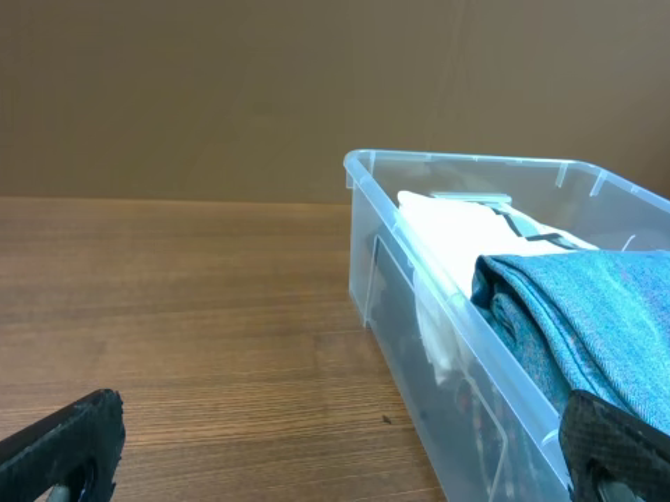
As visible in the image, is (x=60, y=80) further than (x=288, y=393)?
Yes

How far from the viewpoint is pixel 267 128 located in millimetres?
569

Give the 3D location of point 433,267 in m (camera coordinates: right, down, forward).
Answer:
(0.054, 0.009, 0.246)

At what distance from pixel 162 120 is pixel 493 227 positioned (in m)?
0.402

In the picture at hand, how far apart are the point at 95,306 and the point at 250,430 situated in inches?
7.45

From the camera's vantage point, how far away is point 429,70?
0.560 m

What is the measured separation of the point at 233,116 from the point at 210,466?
16.13 inches

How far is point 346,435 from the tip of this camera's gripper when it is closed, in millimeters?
222

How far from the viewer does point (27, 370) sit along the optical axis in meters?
0.321

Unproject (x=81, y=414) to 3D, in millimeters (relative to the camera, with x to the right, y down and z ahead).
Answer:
(-45, 29, 82)

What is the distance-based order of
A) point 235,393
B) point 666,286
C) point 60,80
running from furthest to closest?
point 60,80 → point 235,393 → point 666,286

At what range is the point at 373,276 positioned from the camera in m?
0.365

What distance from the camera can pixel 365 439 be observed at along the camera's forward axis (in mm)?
297

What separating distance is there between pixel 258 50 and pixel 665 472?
1.777 feet

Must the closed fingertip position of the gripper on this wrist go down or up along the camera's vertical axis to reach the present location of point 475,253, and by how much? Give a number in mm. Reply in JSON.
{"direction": "up", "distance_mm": 32}

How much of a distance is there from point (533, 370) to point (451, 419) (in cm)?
6.6

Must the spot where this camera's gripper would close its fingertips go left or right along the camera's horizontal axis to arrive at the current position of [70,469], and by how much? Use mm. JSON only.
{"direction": "left", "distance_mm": 48}

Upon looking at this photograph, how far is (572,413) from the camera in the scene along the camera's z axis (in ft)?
0.292

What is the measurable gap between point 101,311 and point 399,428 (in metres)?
0.262

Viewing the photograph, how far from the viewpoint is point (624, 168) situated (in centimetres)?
69.5

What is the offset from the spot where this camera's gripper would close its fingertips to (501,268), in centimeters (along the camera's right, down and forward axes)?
(8.5, -2.5, 13.8)

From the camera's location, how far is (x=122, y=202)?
567 mm

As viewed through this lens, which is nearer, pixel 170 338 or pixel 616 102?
pixel 170 338

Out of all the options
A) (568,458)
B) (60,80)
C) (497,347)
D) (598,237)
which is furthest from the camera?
(60,80)

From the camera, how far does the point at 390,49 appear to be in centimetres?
53.9

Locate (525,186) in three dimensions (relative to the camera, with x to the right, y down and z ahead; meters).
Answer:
(0.195, -0.066, 0.457)
